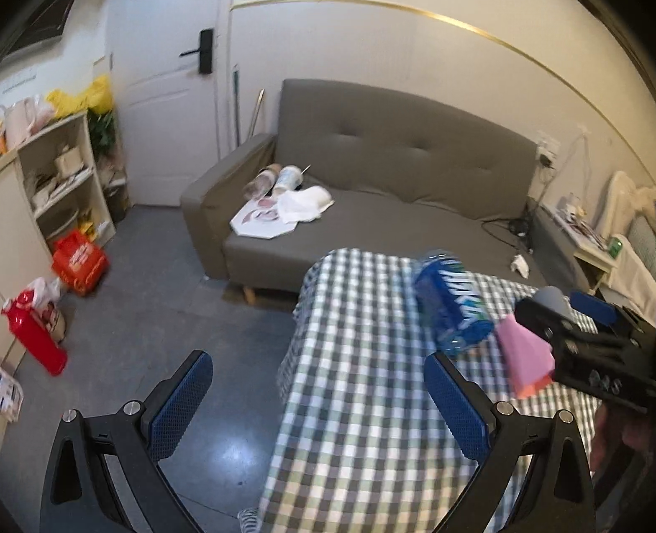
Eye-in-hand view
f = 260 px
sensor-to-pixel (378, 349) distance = 252 mm.
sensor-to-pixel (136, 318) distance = 790 mm.
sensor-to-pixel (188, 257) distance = 1069 mm.
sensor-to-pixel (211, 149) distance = 1146 mm.
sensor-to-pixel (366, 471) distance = 157 mm.
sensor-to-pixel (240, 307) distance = 898 mm.
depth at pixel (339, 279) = 326 mm.
